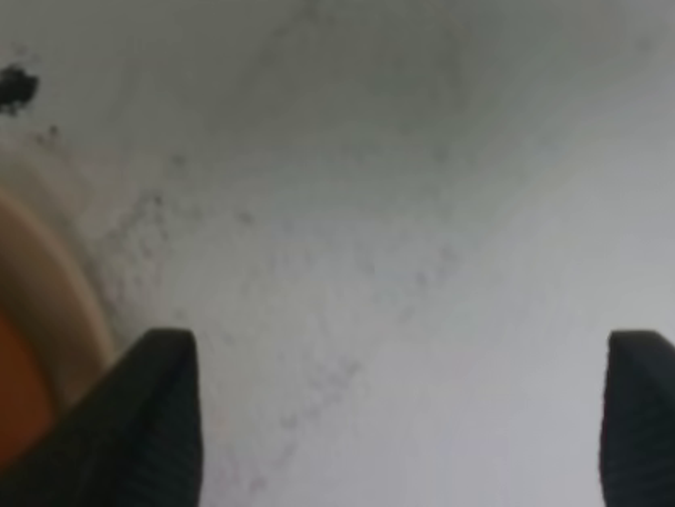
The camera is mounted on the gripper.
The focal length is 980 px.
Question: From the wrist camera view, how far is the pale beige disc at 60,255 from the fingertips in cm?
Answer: 11.5

